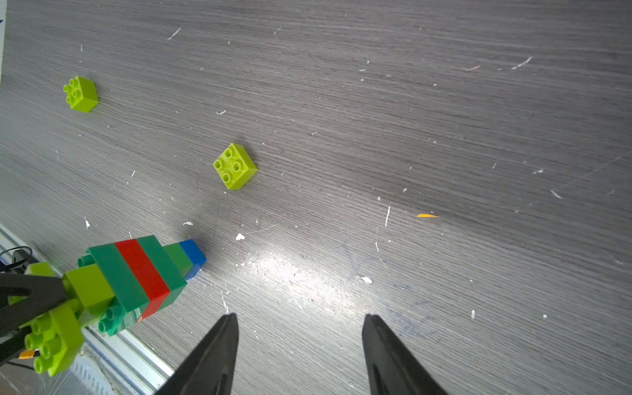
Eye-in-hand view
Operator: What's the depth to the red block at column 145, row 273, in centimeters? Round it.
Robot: 20 centimeters
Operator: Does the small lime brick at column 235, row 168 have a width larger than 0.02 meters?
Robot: yes
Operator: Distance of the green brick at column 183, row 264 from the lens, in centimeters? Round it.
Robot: 24 centimeters
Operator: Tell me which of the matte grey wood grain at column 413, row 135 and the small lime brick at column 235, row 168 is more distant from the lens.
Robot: the small lime brick
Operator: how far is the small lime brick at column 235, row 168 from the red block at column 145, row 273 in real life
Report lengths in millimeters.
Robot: 121 millimeters
